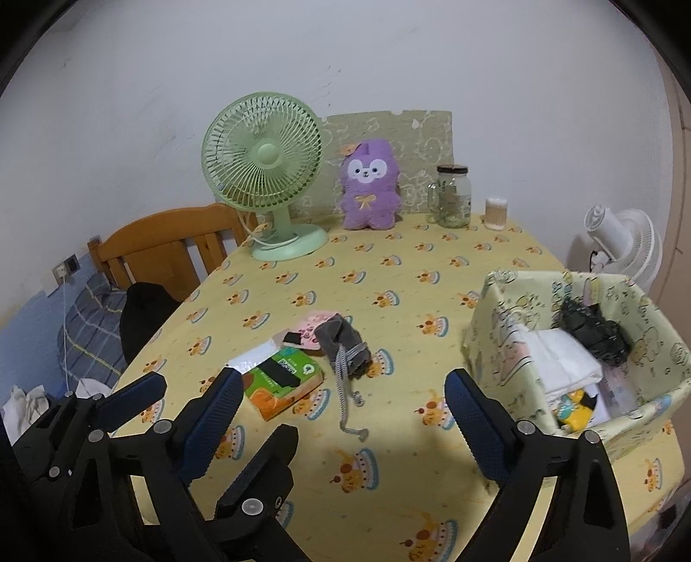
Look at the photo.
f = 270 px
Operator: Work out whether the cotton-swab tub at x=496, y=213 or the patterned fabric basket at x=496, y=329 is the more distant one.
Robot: the cotton-swab tub
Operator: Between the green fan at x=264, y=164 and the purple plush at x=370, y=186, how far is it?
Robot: approximately 25.7 centimeters
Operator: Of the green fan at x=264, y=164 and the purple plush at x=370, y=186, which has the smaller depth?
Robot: the green fan
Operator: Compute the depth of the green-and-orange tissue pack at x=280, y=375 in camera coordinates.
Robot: approximately 23.8 centimeters
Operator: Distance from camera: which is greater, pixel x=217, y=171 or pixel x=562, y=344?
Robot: pixel x=217, y=171
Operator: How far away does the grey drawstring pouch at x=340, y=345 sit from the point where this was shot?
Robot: approximately 23.0 centimeters
